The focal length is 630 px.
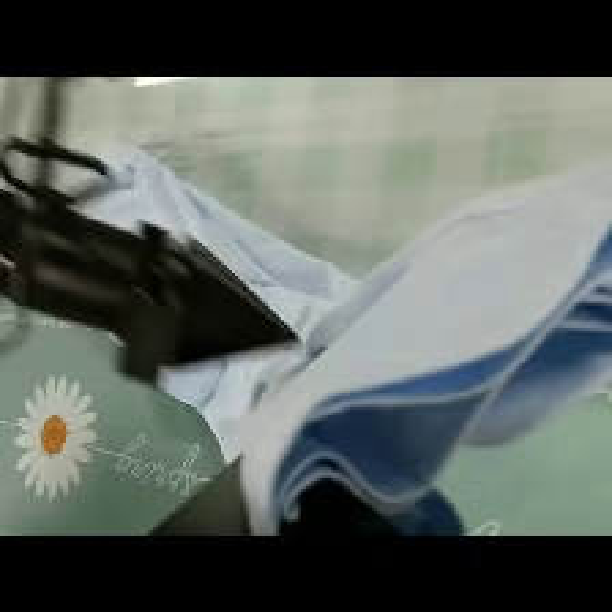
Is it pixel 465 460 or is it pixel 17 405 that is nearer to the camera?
pixel 465 460

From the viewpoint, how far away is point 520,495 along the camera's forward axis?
400 mm

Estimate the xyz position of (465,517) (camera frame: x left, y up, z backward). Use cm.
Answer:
(-13.3, -11.8, -41.6)

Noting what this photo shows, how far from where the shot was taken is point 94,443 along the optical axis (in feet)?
1.989

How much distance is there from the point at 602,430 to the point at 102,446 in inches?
16.72

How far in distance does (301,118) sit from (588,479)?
355mm

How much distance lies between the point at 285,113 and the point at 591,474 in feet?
1.216

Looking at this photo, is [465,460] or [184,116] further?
[184,116]

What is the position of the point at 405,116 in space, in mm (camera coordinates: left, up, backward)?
(-108, 173, -485)

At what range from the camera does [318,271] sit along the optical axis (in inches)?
19.52

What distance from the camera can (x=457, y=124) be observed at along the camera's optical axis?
0.461 m

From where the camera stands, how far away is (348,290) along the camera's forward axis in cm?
48.2

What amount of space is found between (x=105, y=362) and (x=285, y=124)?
11.07 inches

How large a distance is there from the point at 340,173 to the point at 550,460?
10.53 inches

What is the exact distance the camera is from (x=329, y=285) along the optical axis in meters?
0.490

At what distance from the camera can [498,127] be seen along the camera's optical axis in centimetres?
44.5

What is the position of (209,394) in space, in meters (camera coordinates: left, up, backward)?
(0.048, -0.047, -0.532)

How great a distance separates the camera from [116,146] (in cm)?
65.8

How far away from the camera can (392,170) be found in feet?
1.589

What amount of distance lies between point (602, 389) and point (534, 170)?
6.04 inches
